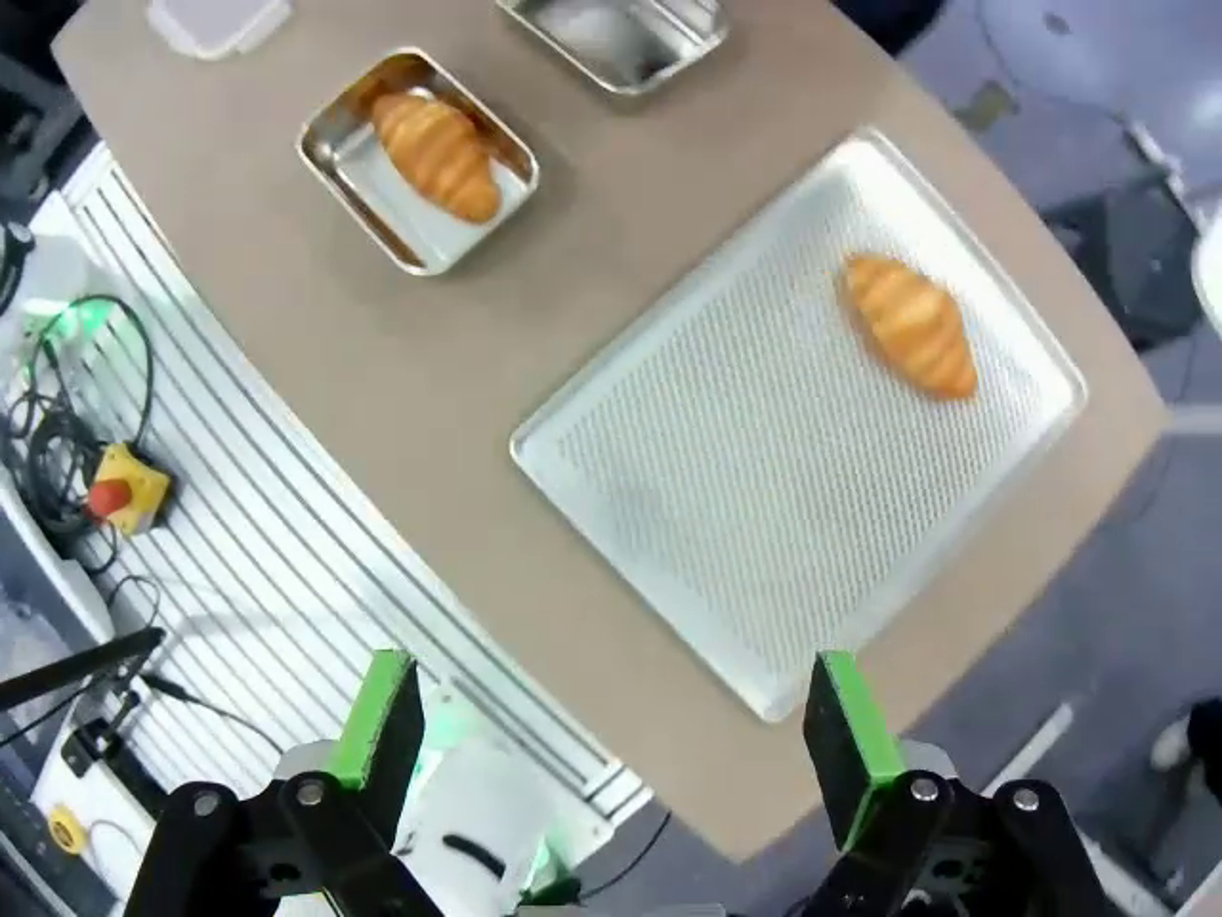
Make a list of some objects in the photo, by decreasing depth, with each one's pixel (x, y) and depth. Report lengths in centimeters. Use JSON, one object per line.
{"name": "perforated metal tray", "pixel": [739, 455], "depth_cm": 52.3}
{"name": "rectangular metal container", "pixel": [629, 48], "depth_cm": 51.9}
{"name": "rectangular metal container", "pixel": [338, 146], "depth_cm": 50.7}
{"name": "croissant", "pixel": [434, 146], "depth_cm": 47.3}
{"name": "croissant", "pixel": [915, 325], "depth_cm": 47.3}

